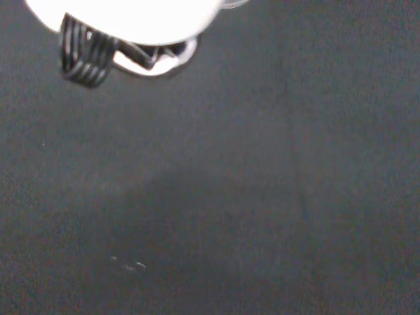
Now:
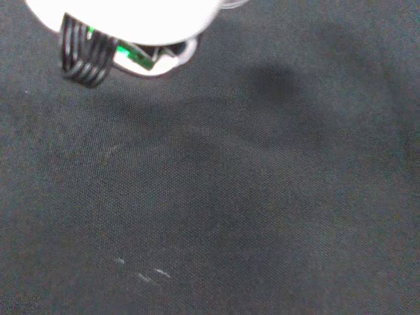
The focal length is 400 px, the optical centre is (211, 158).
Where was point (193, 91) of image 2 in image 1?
[161, 141]
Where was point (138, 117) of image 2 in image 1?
[124, 160]
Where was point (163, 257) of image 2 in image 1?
[141, 255]
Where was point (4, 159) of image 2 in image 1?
[33, 191]
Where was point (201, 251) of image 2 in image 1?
[166, 250]
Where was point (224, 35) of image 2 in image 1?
[183, 99]
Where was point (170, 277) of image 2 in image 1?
[146, 267]
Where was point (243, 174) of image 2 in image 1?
[194, 199]
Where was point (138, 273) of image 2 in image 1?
[125, 265]
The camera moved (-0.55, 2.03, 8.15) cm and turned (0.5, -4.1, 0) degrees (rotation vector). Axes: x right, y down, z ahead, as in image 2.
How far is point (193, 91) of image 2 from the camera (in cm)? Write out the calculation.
Match in image 1: (161, 141)
Lens distortion: small
With the camera's turn undone = (161, 141) rotated by (-0.5, 4.1, 0) degrees = (190, 145)
Disparity in y = 145 - 91 = 54 px
Pixels from centre = 145 - 158 = -13 px
Depth = (focal length · move down - pixels from centre · move ahead) / disparity = (400 · 2.03 - (-13) · 8.15) / 54 = (812 - (-105.95)) / 54 = 917.95 / 54 = 17.0 cm
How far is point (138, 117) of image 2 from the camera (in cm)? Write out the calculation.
Match in image 1: (124, 160)
Lens distortion: small
With the camera's turn undone = (124, 160) rotated by (-0.5, 4.1, 0) degrees = (154, 163)
Disparity in y = 163 - 117 = 46 px
Pixels from centre = 163 - 158 = 5 px
Depth = (focal length · move down - pixels from centre · move ahead) / disparity = (400 · 2.03 - 5 · 8.15) / 46 = (812 - 40.75) / 46 = 771.25 / 46 = 16.8 cm
